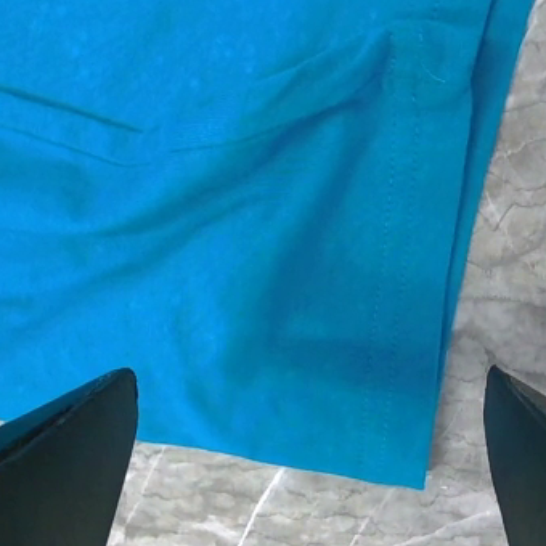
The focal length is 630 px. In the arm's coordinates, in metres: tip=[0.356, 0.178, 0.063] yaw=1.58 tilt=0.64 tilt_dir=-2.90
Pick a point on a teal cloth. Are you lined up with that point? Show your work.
Teal cloth: pixel (185, 154)
Spot straight below the gripper: (339, 332)
Error right in the picture ~ -0.047 m
Error up in the picture ~ 0.052 m
Picture right, in the arm's axes = (cos(yaw), sin(yaw)) = (cos(1.58), sin(1.58)) = (-0.009, 1.000)
Picture up, in the arm's axes = (-sin(yaw), cos(yaw)) = (-1.000, -0.009)
Move = error right * picture right + error up * picture up = -0.047 * (-0.009, 1.000) + 0.052 * (-1.000, -0.009) = (-0.052, -0.047) m
New position = tip + move = (0.356, 0.178) + (-0.052, -0.047) = (0.304, 0.131) m
Distance to move = sqrt((-0.052)**2 + (-0.047)**2) = 0.070 m
Lined up (within 0.02 m)? 0.070 >= 0.02, so no
